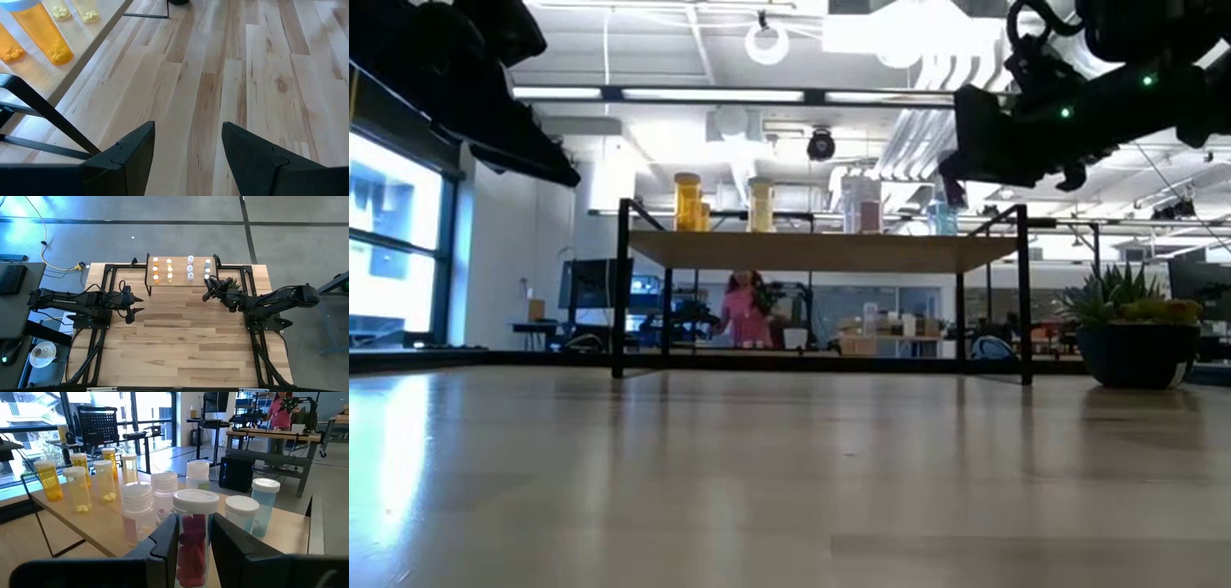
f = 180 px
Tell me the distance from the camera to the black shelf leg at (x=49, y=114). In centimeters, please. No need to be exact.
=> 15
Can you tell how far the point at (x=203, y=155) is from the camera? In centimeters, please. No need to be exact.
=> 26
How far from the camera would you say the point at (x=163, y=140) is? In centimeters, please. No need to be exact.
=> 28
Give me the depth of the point at (x=94, y=76). In centimeters, please. No need to be exact.
=> 37
which of the point at (x=308, y=14) and the point at (x=230, y=175) does the camera see from farther away
=> point at (x=308, y=14)
